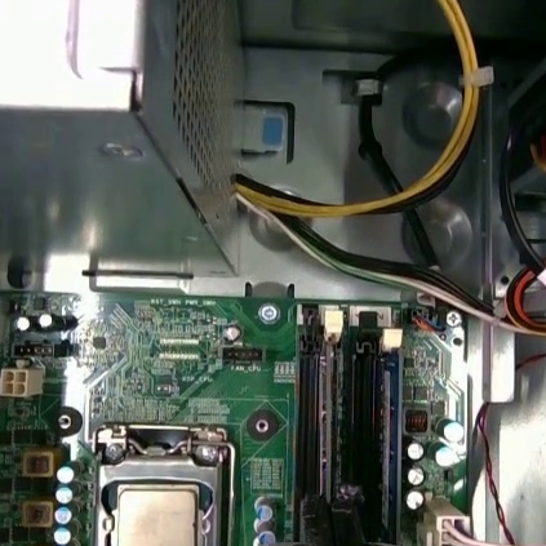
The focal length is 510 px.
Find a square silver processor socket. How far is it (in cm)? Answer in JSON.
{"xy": [154, 536], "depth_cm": 18.8}
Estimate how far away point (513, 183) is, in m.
0.205
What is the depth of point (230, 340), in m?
0.198
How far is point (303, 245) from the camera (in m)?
0.195
